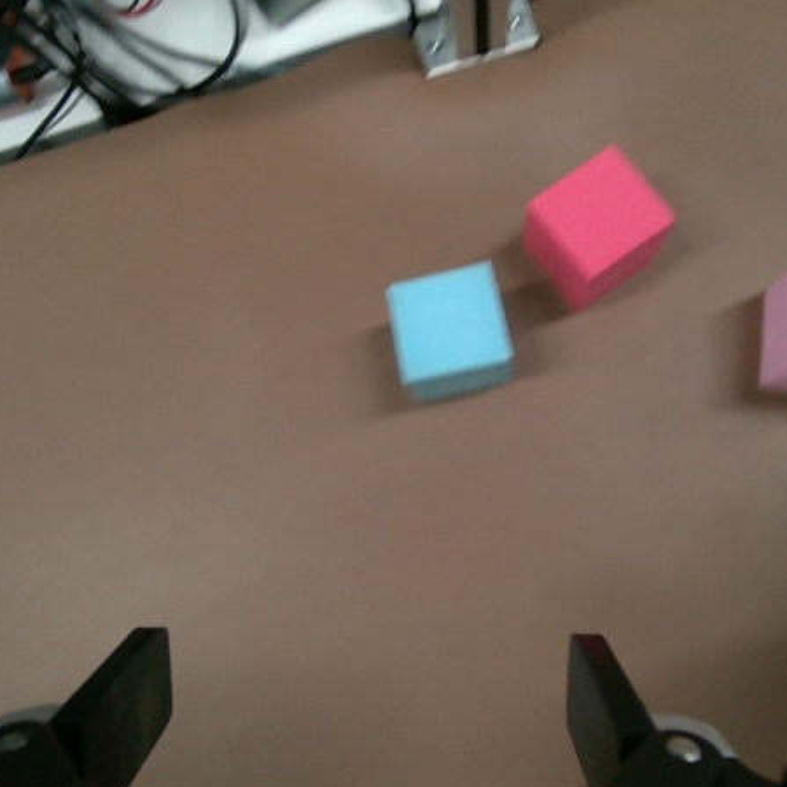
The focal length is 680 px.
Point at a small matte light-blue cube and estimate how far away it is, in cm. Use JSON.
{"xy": [448, 315], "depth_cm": 38.7}
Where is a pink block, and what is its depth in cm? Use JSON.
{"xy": [600, 224], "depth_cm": 38.6}
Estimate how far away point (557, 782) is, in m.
0.392
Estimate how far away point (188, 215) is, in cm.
48.4
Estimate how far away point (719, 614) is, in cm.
39.8
